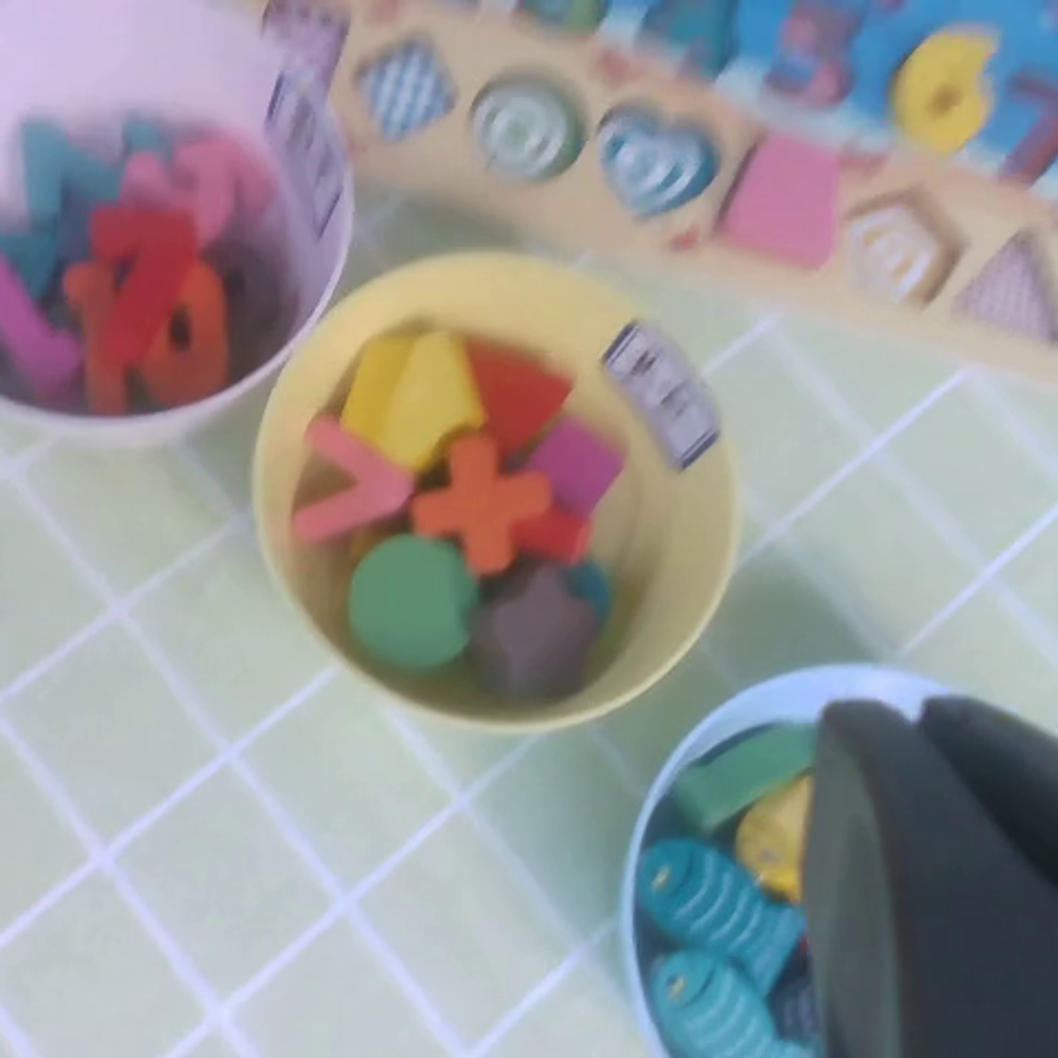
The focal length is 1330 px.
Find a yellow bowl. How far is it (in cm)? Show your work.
Pixel: (666, 523)
Opposite edges: (356, 290), (626, 699)
Size in pixels = sqrt((626 - 356)^2 + (699 - 290)^2) = 490 px
Physical size ≈ 12.3 cm
Distance from the camera = focal length * physical size / size in pixels = 1330 * 12.3 / 490 = 33.4 cm
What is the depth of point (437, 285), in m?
0.351
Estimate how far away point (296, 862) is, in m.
0.342
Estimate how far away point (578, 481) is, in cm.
36.6
